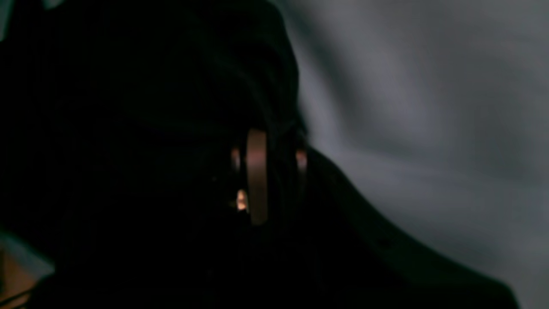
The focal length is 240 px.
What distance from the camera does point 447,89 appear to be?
93 mm

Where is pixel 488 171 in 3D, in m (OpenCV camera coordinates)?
(0.084, 0.006, 0.091)

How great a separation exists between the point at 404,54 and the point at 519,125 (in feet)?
0.161

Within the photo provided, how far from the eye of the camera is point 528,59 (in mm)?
83

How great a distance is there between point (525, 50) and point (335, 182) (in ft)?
0.278

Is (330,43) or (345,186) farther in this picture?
(330,43)

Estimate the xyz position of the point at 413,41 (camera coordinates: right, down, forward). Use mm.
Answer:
(57, -46, 96)

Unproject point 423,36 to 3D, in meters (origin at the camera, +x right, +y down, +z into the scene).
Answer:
(0.060, -0.048, 0.095)

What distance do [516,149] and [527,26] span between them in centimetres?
4.5

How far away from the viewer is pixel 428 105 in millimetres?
96

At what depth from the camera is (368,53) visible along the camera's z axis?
102mm

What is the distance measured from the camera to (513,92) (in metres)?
0.086

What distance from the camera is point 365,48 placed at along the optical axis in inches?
4.04

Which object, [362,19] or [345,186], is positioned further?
[362,19]

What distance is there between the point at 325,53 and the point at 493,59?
0.064 metres

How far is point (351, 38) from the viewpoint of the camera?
10.4 cm

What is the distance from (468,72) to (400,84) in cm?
2.4

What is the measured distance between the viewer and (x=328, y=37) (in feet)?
0.354

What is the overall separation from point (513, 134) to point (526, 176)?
0.65 inches

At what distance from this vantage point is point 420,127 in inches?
3.85
